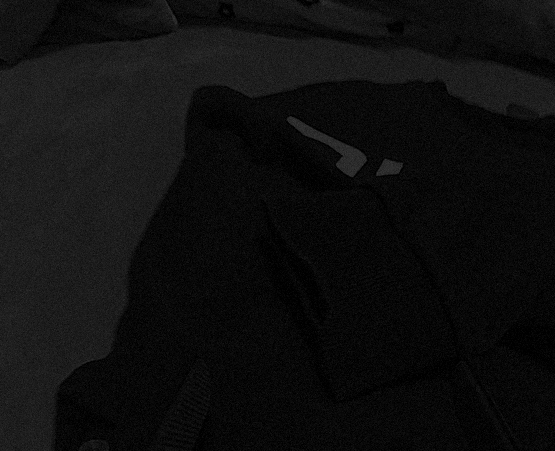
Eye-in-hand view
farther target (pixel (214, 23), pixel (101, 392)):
pixel (214, 23)
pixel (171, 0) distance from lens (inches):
20.5
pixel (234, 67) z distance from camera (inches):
15.8
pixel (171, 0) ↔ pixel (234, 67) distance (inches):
8.6
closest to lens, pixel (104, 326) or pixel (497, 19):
pixel (104, 326)
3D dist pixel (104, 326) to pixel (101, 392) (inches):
2.3
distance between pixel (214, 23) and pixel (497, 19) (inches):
13.2
